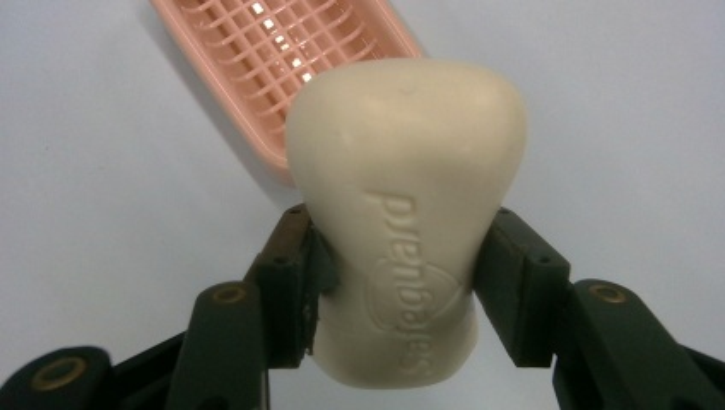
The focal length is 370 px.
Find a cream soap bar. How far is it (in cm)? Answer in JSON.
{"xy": [406, 127], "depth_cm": 7.3}
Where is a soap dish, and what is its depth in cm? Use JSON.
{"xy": [257, 45], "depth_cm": 17.4}
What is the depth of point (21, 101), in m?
0.17
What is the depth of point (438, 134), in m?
0.07
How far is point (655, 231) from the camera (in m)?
0.21
